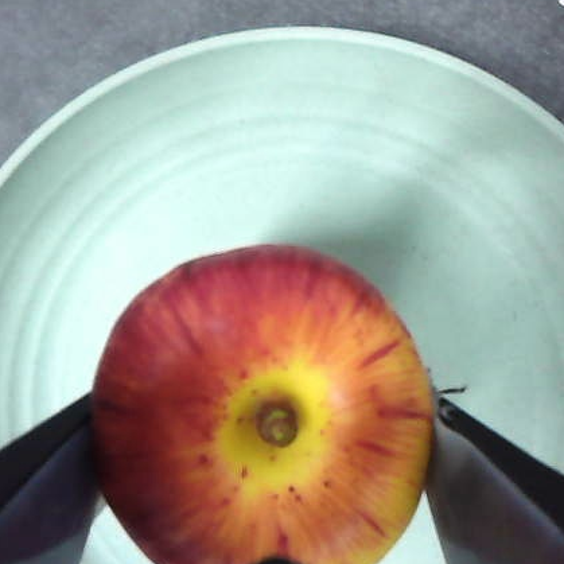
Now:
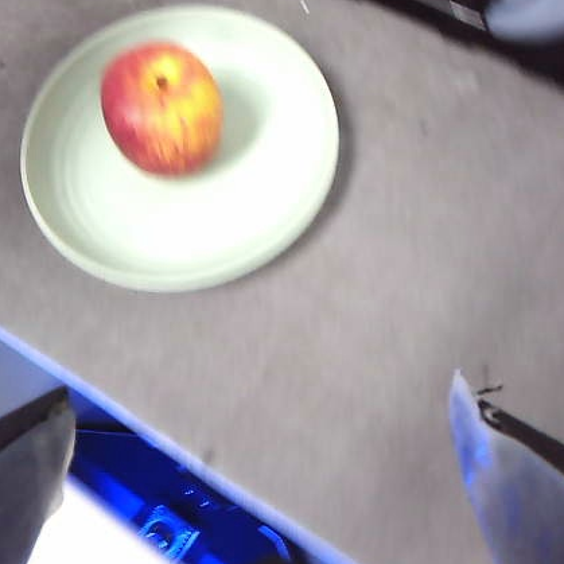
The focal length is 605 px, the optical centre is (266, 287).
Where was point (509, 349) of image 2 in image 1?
out of view
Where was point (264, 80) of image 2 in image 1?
[479, 212]
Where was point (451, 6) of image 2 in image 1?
out of view
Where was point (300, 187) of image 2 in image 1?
out of view
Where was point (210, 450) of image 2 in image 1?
out of view
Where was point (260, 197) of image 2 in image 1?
hidden
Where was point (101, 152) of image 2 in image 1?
hidden
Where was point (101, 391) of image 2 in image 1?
out of view
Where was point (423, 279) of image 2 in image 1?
out of view
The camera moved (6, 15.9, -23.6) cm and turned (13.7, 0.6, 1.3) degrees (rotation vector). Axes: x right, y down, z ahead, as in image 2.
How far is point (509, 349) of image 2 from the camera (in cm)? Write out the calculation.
Same point in image 1: out of view, so can't triangulate
Depth by eye ≈ 34.6 cm
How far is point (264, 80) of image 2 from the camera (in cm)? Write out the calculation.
Same point in image 1: (479, 212)
Lens distortion: small
Corrected for the turn = (479, 212) rotated by (-13.7, -0.6, -1.3) degrees = (471, 353)
Disparity in y = 353 − 80 = 273 px
Pixels from centre = 353 − 287 = 66 px
Depth = (focal length × move down − pixels from centre × move ahead) / disparity = (605 × 15.9 − 66 × (-23.6)) / 273 = (9619.5 − (-1557.6)) / 273 = 11177.1 / 273 = 40.9 cm
